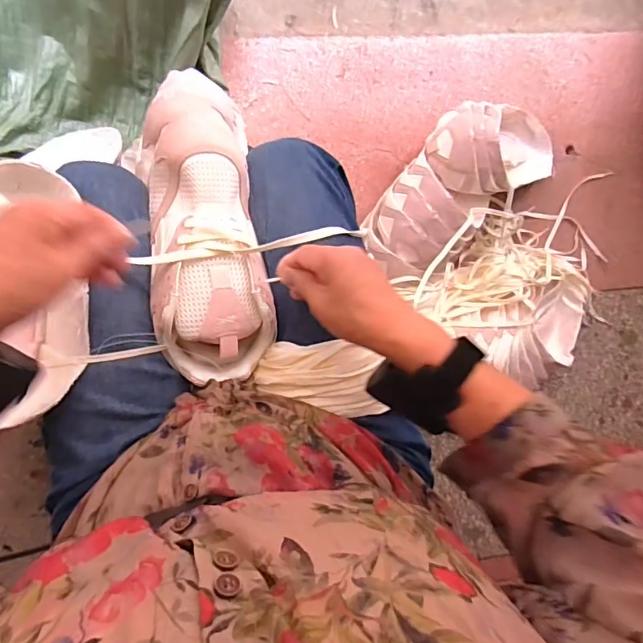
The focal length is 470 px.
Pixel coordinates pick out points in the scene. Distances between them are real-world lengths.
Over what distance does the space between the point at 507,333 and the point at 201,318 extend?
594 millimetres

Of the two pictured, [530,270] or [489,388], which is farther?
[530,270]

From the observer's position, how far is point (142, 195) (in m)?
0.439

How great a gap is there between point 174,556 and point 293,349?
235mm

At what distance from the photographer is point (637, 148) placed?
3.086 ft

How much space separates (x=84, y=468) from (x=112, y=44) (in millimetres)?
647

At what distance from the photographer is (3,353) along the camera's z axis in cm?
29.7

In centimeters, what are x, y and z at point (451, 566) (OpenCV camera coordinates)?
(6.2, 11.6, 22.3)

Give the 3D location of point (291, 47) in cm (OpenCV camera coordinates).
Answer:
(-5.4, -49.4, 84.6)

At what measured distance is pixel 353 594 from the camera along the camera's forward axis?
197 mm

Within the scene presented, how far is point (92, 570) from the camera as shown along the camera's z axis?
0.216m

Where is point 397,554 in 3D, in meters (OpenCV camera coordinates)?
(0.036, 0.109, 0.219)

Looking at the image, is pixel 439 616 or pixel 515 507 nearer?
pixel 439 616

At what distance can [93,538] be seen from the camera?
23.8 centimetres

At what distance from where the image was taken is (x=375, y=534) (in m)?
0.233

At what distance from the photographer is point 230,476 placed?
325 millimetres

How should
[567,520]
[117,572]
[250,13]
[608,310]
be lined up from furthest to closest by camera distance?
[608,310] > [250,13] > [567,520] > [117,572]

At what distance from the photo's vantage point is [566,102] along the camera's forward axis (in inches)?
36.71

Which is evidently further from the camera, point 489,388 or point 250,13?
point 250,13

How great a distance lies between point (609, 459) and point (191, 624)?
0.834ft

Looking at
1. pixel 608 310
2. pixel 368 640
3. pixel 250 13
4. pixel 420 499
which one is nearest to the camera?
pixel 368 640

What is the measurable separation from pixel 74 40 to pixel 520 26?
804 millimetres

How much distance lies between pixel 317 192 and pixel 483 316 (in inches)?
20.11
